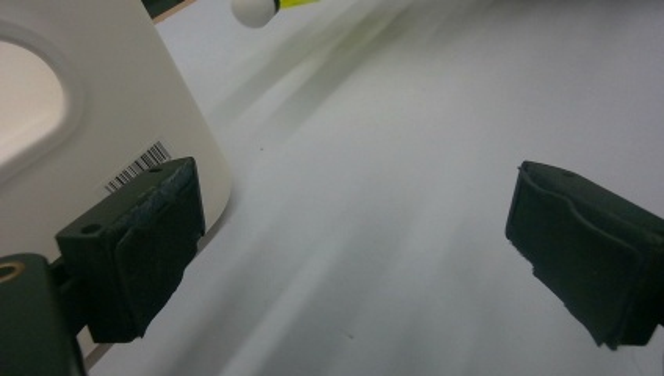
### Tell me if pixel (407, 317) is nearer to the camera than 6 cm.
no

### In this picture, how far from the camera is pixel (400, 306), in cm?
13

### Which is closest to the camera between pixel (522, 339) and pixel (298, 97)?
pixel (522, 339)

### quick check: pixel (207, 187) or pixel (378, 166) closer to cam?
pixel (207, 187)

### Please report the distance between the lens and pixel (57, 101). (in cm)
10

